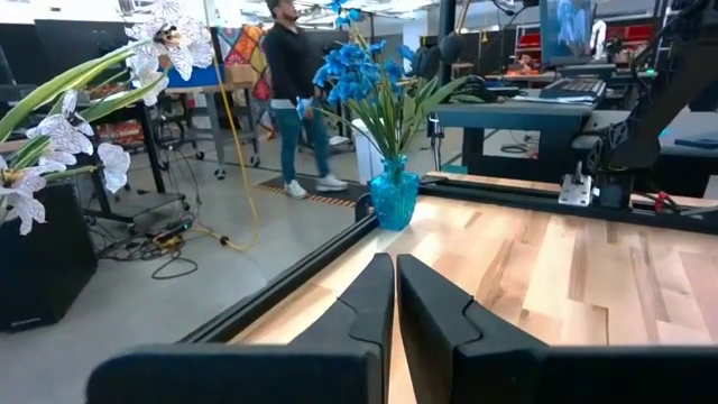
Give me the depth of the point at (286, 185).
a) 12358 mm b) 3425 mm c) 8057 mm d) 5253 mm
b
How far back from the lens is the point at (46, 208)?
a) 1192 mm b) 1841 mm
b
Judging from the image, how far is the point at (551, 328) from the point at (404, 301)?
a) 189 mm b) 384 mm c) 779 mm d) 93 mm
b
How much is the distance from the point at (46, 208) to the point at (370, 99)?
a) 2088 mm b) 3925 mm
a
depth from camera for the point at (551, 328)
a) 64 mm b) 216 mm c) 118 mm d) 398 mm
d
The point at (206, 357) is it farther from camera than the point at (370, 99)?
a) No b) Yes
a
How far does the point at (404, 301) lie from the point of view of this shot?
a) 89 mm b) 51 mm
a
